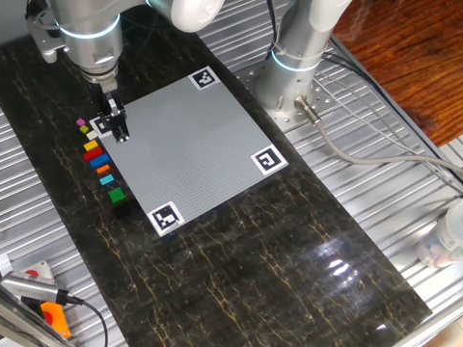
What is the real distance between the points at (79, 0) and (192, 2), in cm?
15.7
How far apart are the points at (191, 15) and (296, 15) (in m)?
0.427
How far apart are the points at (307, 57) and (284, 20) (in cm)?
10.2
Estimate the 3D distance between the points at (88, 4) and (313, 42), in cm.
57.1
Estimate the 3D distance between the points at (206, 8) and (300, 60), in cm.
48.2
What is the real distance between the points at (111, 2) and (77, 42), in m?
0.089
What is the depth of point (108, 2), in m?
0.645
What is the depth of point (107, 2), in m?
0.643
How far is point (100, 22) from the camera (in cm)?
66.4
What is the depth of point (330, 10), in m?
0.909
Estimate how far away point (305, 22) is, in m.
0.955
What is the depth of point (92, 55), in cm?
71.6
